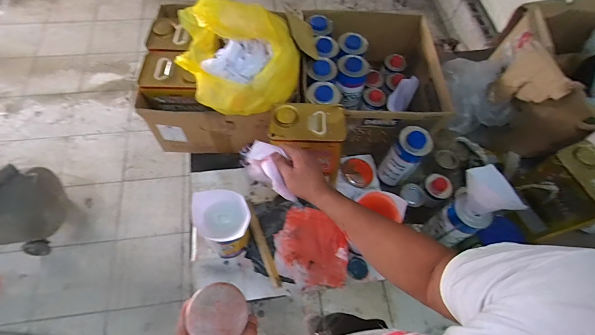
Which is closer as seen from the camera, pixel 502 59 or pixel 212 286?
pixel 212 286

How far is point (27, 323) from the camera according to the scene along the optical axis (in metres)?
1.273

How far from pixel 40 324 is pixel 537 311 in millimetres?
1676

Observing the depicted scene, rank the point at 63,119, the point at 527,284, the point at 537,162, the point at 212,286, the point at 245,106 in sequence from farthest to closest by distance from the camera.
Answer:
the point at 63,119
the point at 537,162
the point at 245,106
the point at 212,286
the point at 527,284

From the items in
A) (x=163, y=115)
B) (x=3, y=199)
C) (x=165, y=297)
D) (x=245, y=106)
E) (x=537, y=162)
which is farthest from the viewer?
(x=165, y=297)

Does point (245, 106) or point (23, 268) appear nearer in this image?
point (245, 106)

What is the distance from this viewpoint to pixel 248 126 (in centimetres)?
81.1

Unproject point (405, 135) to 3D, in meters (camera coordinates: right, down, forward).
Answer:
(0.261, -0.078, 0.768)

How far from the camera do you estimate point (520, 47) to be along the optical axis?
896 mm

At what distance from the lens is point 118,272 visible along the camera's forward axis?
1.405m

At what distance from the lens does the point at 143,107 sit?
0.765m

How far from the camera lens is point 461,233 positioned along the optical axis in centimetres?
71.2

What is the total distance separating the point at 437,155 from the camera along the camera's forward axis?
3.017ft

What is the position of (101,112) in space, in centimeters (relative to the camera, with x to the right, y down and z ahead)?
(-106.6, -29.8, 171.8)

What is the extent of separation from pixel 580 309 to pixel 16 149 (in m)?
2.186

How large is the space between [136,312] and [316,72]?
48.41 inches

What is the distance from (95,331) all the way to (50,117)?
1157 mm

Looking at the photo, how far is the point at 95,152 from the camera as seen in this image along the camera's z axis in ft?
5.410

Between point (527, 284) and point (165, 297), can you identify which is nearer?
point (527, 284)

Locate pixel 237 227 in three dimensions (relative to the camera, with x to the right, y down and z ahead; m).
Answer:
(-0.126, 0.126, 0.669)

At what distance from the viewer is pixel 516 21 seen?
941 mm

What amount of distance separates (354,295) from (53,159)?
5.426 feet

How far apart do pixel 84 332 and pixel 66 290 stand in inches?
8.47
